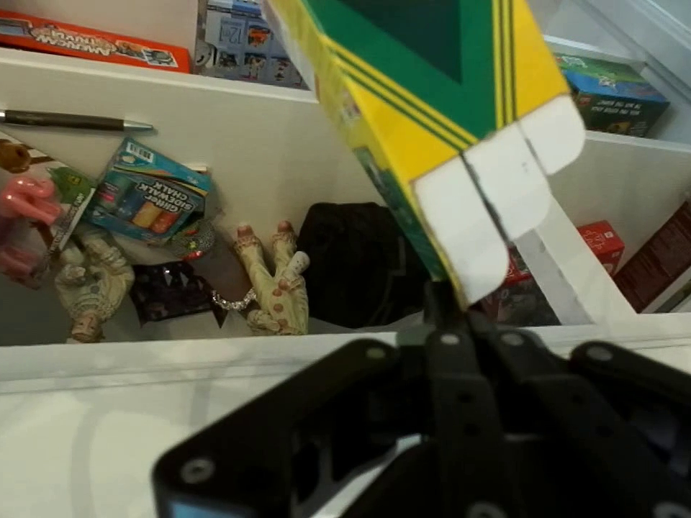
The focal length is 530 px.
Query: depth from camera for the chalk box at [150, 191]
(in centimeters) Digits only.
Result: 51
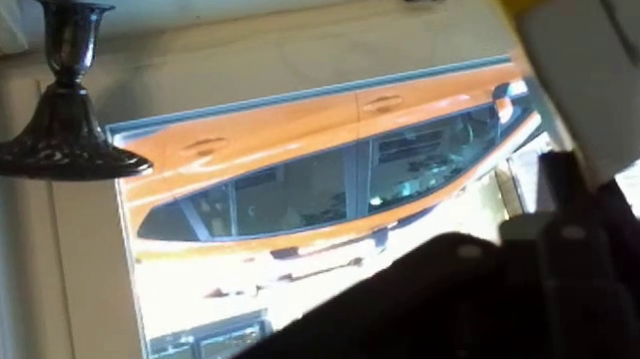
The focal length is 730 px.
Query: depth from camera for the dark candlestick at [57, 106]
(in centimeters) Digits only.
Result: 41
